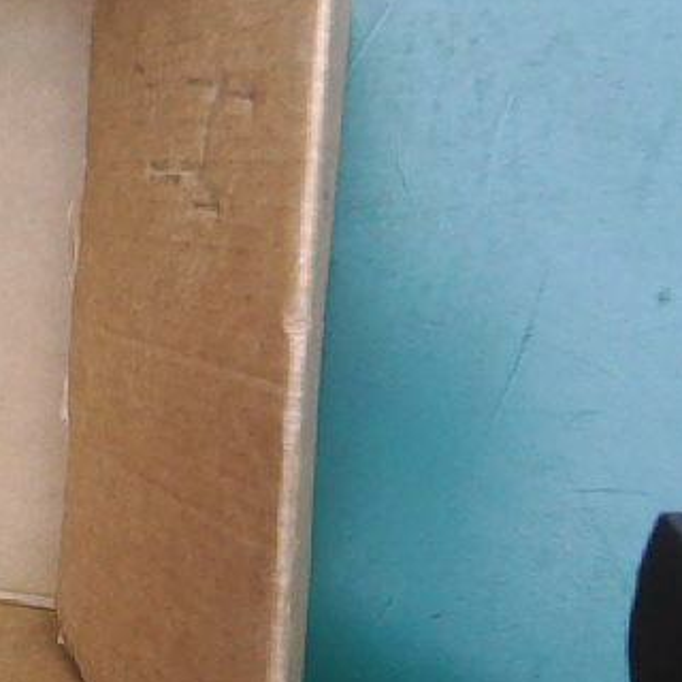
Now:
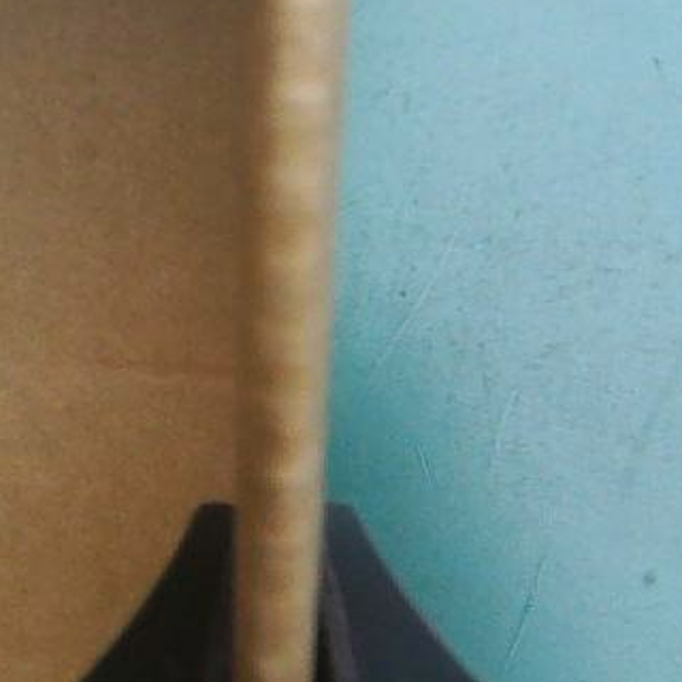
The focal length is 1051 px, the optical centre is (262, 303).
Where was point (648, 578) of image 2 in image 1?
[663, 297]
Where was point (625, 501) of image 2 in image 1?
[638, 214]
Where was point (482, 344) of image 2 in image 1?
[475, 40]
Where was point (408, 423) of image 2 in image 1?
[388, 139]
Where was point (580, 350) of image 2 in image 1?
[590, 41]
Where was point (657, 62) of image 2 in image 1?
out of view
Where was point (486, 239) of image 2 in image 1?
out of view
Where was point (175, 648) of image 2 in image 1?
on the gripper
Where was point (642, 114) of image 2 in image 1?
out of view
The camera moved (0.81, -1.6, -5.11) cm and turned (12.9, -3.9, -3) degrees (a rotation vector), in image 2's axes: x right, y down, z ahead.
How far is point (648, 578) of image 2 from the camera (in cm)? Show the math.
In image 1: (663, 297)
Lens distortion: small
With the camera's turn undone = (663, 297) rotated by (-12.9, 3.9, 3) degrees = (753, 565)
Parallax in x = 753 - 648 = 105 px
Pixels from centre = 753 - 262 = 491 px
Depth = (focal length * move right - pixels from centre * move ahead) / parallax = (1051 * 0.81 - 491 * (-5.11)) / 105 = (851.31 - (-2509.01)) / 105 = 3360.32 / 105 = 32.0 cm
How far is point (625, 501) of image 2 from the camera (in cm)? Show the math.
In image 1: (638, 214)
Lens distortion: small
With the camera's turn undone = (638, 214) rotated by (-12.9, 3.9, 3) degrees = (723, 475)
Parallax in x = 723 - 625 = 98 px
Pixels from centre = 723 - 262 = 461 px
Depth = (focal length * move right - pixels from centre * move ahead) / parallax = (1051 * 0.81 - 461 * (-5.11)) / 98 = (851.31 - (-2355.71)) / 98 = 3207.02 / 98 = 32.7 cm
